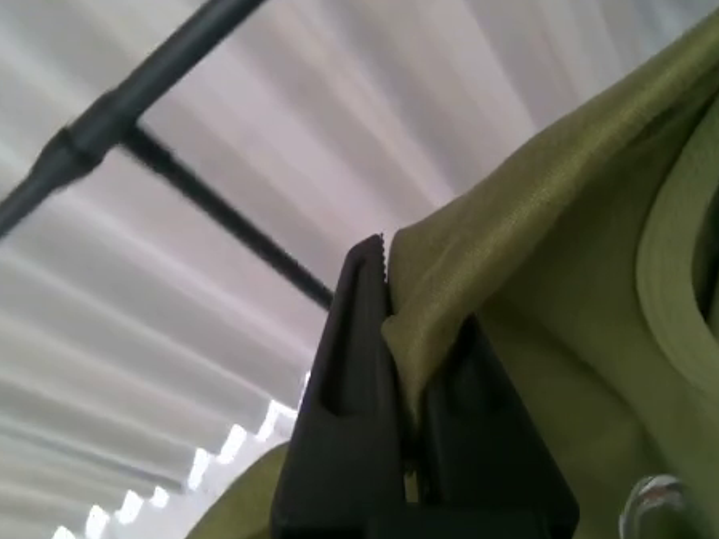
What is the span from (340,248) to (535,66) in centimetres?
60.4

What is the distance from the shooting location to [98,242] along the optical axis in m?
1.125

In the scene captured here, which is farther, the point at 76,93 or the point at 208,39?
the point at 76,93

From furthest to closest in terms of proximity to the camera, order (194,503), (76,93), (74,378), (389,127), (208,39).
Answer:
(194,503)
(74,378)
(389,127)
(76,93)
(208,39)

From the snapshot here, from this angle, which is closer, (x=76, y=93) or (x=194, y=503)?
(x=76, y=93)

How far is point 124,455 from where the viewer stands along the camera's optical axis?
162.2 cm

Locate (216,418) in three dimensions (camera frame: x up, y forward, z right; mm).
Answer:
(-469, 1618, -449)

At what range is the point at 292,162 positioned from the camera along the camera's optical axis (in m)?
1.126

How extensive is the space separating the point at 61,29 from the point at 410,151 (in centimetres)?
70.8

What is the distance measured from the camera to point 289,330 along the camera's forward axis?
1456 millimetres

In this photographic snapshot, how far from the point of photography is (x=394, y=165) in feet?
3.896

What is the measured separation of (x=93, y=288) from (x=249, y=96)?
58.8 centimetres

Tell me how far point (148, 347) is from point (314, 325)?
44.9cm

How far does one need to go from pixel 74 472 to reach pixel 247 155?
4.043 feet

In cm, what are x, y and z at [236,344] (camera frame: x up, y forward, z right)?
(-21.0, 143.8, -34.4)

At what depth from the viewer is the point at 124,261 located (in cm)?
117.3

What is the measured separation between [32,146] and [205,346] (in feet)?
2.199

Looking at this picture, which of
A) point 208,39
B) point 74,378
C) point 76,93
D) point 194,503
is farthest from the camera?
point 194,503

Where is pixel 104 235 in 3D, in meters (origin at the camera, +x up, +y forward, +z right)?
(0.074, 1.118, -0.559)

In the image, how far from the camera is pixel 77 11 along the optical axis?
84.2 cm

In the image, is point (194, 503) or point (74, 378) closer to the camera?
point (74, 378)

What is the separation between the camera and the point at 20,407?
137.1 cm

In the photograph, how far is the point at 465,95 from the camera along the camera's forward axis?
111.1 cm
